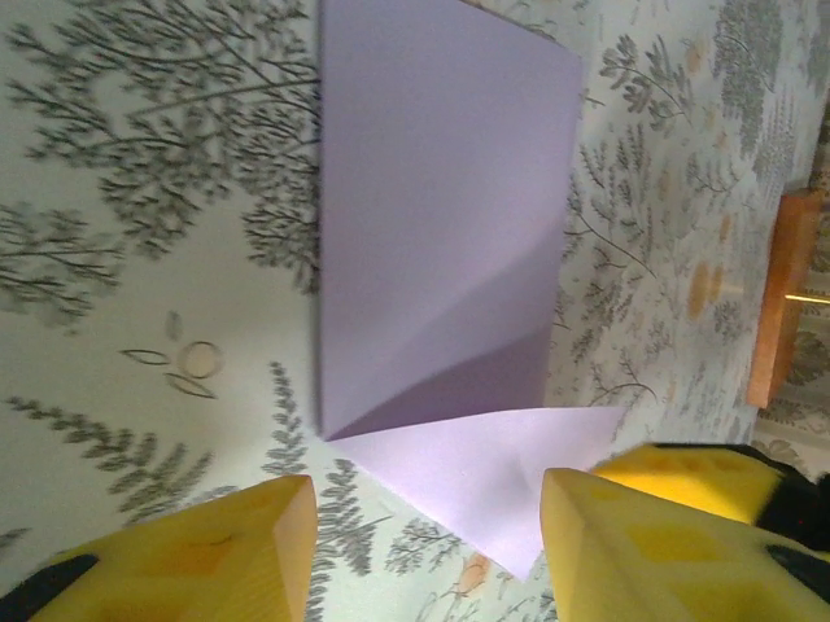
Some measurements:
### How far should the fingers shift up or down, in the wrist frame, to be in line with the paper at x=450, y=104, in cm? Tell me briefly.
Target offset 6.3 centimeters up.

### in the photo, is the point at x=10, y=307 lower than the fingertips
No.

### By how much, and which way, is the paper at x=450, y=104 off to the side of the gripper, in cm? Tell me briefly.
Something like 0.6 centimeters to the right.

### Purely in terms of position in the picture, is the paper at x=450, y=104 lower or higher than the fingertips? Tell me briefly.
The paper at x=450, y=104 is higher in the picture.

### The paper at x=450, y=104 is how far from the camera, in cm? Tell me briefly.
Estimated at 12.9 centimeters.

